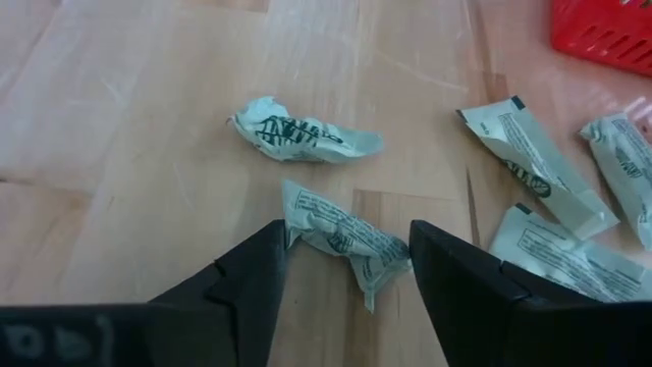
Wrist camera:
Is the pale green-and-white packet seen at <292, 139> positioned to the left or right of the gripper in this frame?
Left.

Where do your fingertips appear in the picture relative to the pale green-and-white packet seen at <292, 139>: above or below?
Below.

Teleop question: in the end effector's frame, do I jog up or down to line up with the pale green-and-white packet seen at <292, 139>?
Up.

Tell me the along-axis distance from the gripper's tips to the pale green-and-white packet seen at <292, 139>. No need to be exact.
2 cm.

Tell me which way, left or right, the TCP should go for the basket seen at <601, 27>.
Right.

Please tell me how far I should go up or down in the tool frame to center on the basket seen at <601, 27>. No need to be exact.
Up: 7 cm.

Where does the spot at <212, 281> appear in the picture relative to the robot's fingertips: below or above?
Below.

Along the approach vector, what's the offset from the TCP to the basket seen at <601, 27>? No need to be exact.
6 cm.

